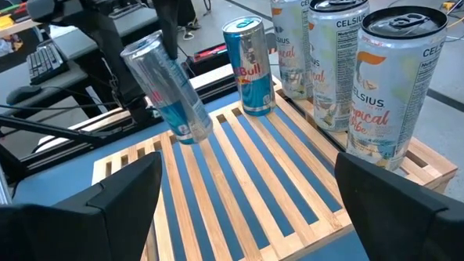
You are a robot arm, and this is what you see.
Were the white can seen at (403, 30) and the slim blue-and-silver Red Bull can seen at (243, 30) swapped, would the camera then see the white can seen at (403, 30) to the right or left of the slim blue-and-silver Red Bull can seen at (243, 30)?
left
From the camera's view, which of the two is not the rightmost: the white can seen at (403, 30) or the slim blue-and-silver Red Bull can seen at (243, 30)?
the slim blue-and-silver Red Bull can
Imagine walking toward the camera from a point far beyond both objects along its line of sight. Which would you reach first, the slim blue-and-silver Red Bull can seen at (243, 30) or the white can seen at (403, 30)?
the slim blue-and-silver Red Bull can
